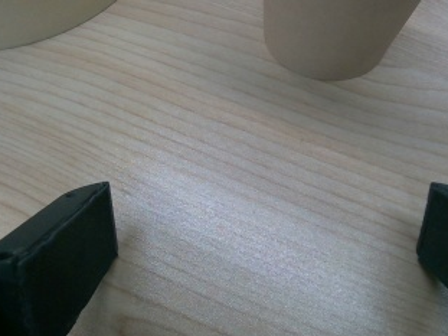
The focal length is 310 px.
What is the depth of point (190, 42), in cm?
13.8
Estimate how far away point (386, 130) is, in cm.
11.7
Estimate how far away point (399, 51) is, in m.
0.14
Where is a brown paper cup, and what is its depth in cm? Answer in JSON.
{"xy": [329, 36], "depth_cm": 10.7}
